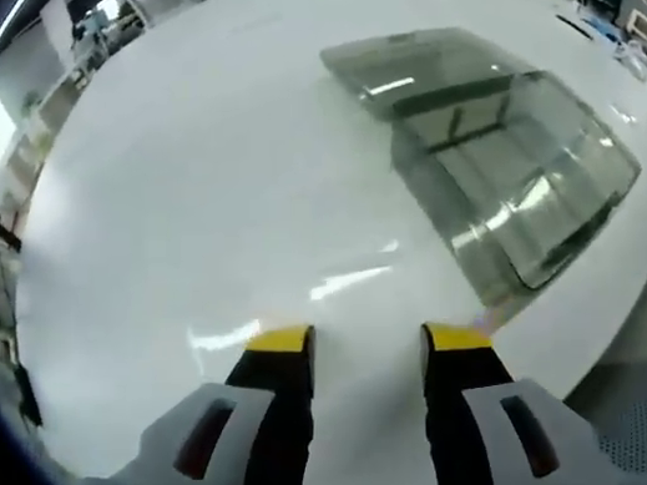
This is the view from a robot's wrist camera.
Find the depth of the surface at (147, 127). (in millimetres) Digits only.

246

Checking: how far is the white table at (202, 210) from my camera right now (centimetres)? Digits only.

18.0

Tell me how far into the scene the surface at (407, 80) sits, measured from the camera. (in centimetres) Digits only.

16.0

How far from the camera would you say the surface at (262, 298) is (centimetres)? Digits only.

14.8

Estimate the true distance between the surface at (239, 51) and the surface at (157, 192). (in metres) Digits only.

0.229

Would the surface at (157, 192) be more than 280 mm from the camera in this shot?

no

